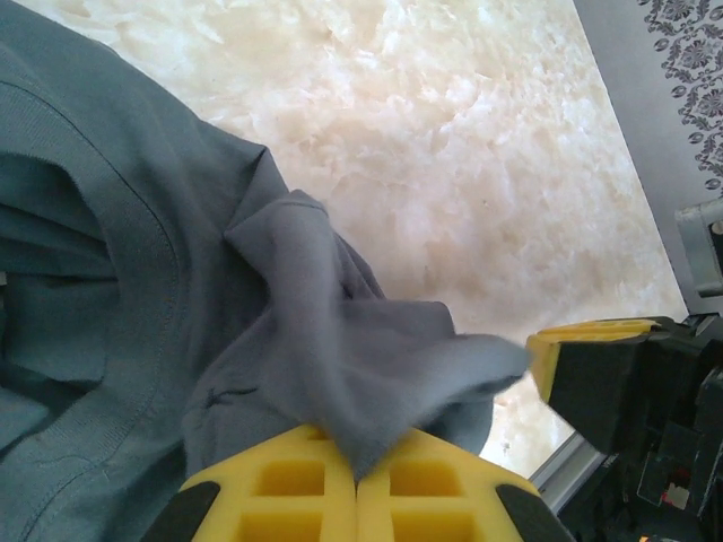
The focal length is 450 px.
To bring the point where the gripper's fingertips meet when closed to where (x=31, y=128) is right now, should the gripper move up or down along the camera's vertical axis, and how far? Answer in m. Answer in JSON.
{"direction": "up", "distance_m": 0.084}

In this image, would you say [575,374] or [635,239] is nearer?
[575,374]

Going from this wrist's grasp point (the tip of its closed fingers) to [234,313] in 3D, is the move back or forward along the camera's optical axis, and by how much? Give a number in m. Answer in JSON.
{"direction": "forward", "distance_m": 0.102}

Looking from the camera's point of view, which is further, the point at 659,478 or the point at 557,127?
the point at 557,127

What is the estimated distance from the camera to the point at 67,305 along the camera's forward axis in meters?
0.178

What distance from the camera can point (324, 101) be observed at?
30.0cm

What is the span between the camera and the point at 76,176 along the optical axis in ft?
0.504

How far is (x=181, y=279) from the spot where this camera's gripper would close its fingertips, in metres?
0.120

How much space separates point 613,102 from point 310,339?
601 mm

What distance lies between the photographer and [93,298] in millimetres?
180

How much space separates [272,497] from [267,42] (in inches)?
11.45

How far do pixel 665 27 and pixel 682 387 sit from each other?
1.719 feet

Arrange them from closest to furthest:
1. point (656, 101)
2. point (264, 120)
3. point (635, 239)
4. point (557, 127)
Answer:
1. point (264, 120)
2. point (557, 127)
3. point (635, 239)
4. point (656, 101)

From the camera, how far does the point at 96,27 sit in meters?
0.230

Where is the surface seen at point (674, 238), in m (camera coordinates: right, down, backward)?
(0.400, -0.045, -0.548)

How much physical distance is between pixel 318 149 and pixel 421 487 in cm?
24.9

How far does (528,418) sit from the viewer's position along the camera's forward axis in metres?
0.346

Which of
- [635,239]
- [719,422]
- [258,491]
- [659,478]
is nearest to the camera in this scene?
[258,491]

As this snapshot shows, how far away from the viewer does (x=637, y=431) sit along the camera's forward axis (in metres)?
0.206

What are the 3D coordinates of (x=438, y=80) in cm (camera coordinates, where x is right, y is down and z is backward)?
(7.0, -16.1, -36.6)

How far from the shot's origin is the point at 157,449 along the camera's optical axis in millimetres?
184

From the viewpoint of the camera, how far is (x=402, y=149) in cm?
33.0

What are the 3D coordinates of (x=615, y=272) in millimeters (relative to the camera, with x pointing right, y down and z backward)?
(270, -2, -455)

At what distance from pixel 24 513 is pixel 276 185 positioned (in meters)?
0.166

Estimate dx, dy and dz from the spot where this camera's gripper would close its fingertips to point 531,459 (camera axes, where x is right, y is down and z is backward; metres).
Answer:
(0.136, 0.108, -0.247)

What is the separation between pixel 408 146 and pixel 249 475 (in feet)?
0.987

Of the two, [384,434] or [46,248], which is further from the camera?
[46,248]
